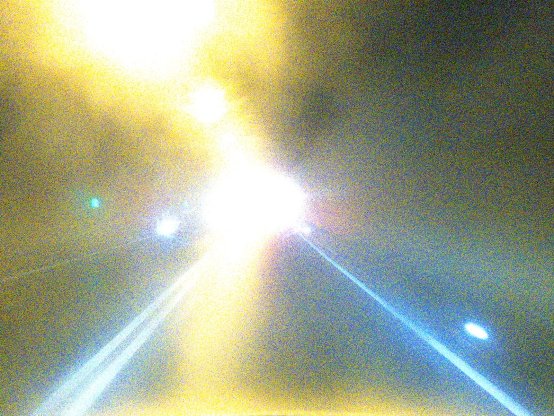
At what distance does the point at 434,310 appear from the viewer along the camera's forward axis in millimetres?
7492

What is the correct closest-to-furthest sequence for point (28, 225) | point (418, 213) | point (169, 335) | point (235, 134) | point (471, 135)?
point (169, 335)
point (471, 135)
point (418, 213)
point (28, 225)
point (235, 134)

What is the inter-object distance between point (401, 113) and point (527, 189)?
21.8 ft

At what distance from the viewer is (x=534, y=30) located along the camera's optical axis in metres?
7.40

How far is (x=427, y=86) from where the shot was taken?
470 inches

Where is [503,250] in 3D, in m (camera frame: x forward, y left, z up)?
(8.73, -3.53, -0.63)

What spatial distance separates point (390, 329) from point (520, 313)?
1.71 meters

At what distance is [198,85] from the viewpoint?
17.4 metres

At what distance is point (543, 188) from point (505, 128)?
1.33 metres

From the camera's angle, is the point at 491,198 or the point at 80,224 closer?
the point at 491,198

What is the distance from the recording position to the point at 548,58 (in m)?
7.13

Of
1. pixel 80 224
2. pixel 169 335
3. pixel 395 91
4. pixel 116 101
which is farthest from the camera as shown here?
pixel 80 224

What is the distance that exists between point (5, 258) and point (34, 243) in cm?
235

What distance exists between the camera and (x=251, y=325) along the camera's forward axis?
724 cm

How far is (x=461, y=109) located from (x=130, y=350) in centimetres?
731

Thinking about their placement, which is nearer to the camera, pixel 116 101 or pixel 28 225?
pixel 28 225

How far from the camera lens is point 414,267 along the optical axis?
12.2 meters

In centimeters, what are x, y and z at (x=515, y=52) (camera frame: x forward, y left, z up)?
(790, -337, 209)

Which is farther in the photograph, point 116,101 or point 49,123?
point 116,101

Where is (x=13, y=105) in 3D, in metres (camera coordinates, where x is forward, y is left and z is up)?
(14.31, 6.78, 2.50)

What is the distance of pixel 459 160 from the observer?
10439 millimetres

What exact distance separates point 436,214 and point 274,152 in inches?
1203

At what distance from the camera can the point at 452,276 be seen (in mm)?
10517
